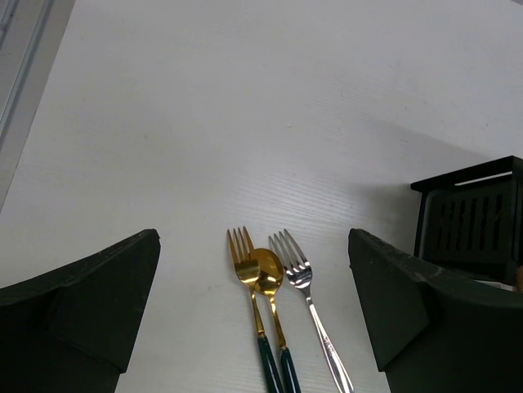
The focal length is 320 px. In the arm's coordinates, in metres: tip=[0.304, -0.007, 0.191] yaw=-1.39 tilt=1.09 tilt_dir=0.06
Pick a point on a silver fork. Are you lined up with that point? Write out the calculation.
Silver fork: at (298, 270)
Where the gripper would land if it went straight down: (215, 250)
Gap right in the picture ≈ 0.085 m
Gap up in the picture ≈ -0.021 m
Picture right, in the arm's axes = (cos(yaw), sin(yaw)) = (cos(-1.39), sin(-1.39)) = (0.180, -0.984)
Picture up, in the arm's axes = (-sin(yaw), cos(yaw)) = (0.984, 0.180)
Move = gap right × picture right + gap up × picture up = 0.085 × (0.180, -0.984) + (-0.021) × (0.984, 0.180) = (-0.005, -0.087) m
Goal = tip + move = (0.304, -0.007) + (-0.005, -0.087) = (0.299, -0.094) m
Distance to move = √((-0.005)² + (-0.087)²) = 0.087 m
Lined up (within 0.02 m)? 0.087 ≥ 0.02, so no
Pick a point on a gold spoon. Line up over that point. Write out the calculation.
Gold spoon: at (270, 282)
Where the gripper would land if it went straight down: (215, 250)
Gap right in the picture ≈ 0.054 m
Gap up in the picture ≈ -0.031 m
Picture right, in the arm's axes = (cos(yaw), sin(yaw)) = (cos(-1.39), sin(-1.39)) = (0.180, -0.984)
Picture up, in the arm's axes = (-sin(yaw), cos(yaw)) = (0.984, 0.180)
Move = gap right × picture right + gap up × picture up = 0.054 × (0.180, -0.984) + (-0.031) × (0.984, 0.180) = (-0.021, -0.059) m
Goal = tip + move = (0.304, -0.007) + (-0.021, -0.059) = (0.283, -0.066) m
Distance to move = √((-0.021)² + (-0.059)²) = 0.063 m
Lined up to begin with (within 0.02 m)? 0.063 ≥ 0.02, so no
